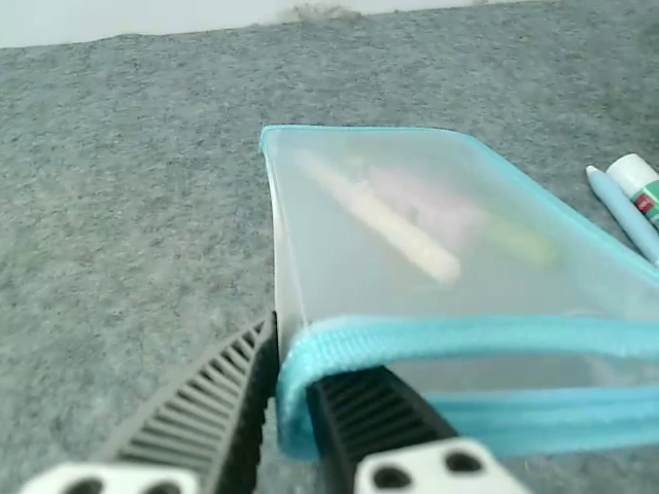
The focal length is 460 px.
Taking the surface at (397, 432) as the closer one, how much farther is the surface at (56, 29) (cm)? Round it. Say it as you would aloud.
twenty-seven centimetres
Now find how far the surface at (122, 125) is from the surface at (150, 310). Give it in cm. Round it. Say it as you would aloud.
fourteen centimetres
What's the distance from my viewpoint to the surface at (127, 95) (cm)? Round it. Say it as you would aloud.
thirty centimetres
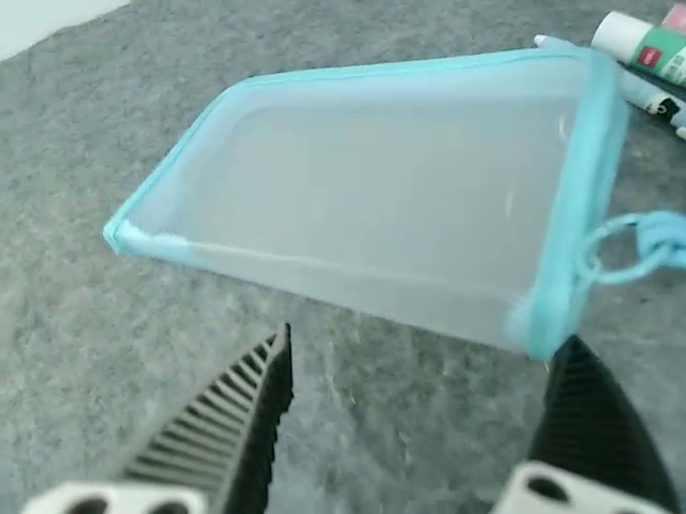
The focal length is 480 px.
Taking the surface at (239, 396) as the closer one, how much farther is the surface at (144, 38) (cm)? Round it. Say it as you would aloud.
twenty-two centimetres
Now find how far the surface at (605, 278) is from the surface at (144, 38). Give it in cm. Round it. Say it as you would aloud.
thirty centimetres
What's the distance from my viewpoint to the surface at (460, 287) (cm)? Round it. Say it as you would aloud.
nineteen centimetres
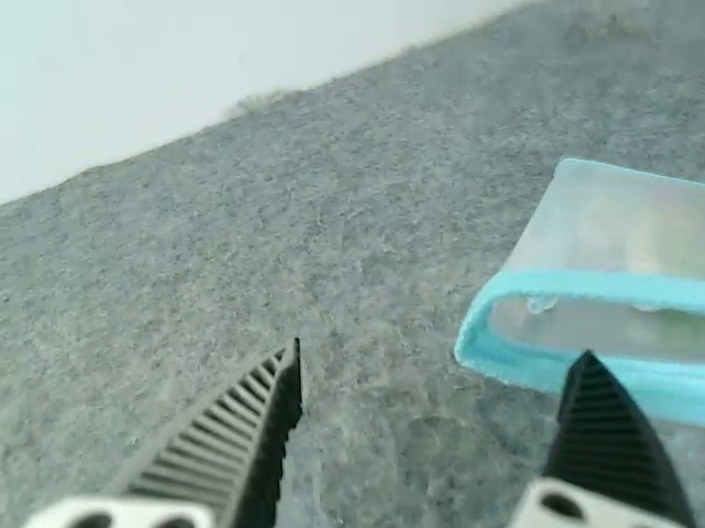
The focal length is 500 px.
Taking the surface at (349, 277) as the closer one, how much farther is the surface at (299, 21) (cm)? Round it. Say it as you would aloud.
eleven centimetres
Now find how far the surface at (457, 210) is from the surface at (299, 21). Give it in cm. Round it. Say it as you would aloud.
twenty centimetres
What's the distance from my viewpoint to the surface at (457, 210) (cm)? Round it. Say it as you would aloud.
twenty-seven centimetres
